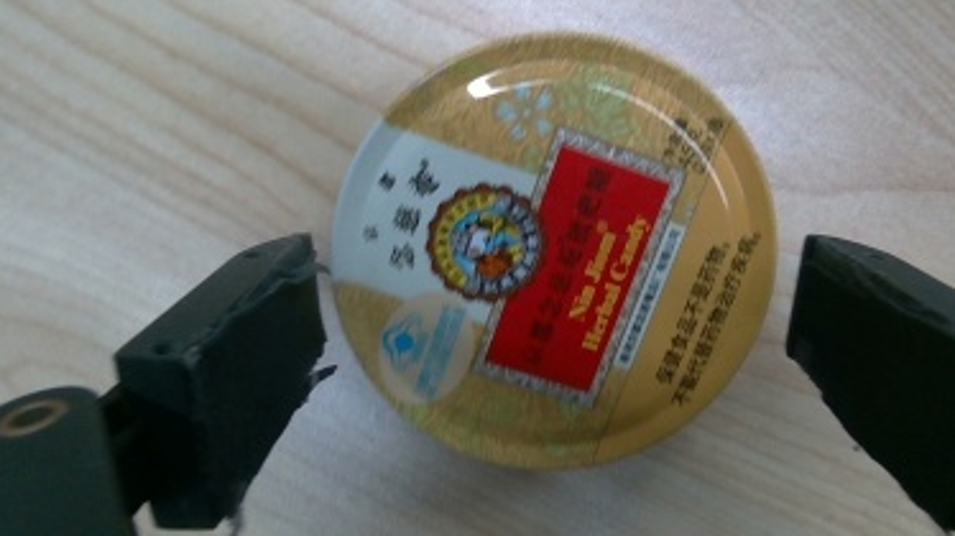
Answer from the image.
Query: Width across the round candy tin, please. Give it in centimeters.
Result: Roughly 7 centimetres.
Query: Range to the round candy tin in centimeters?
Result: Roughly 8 centimetres.
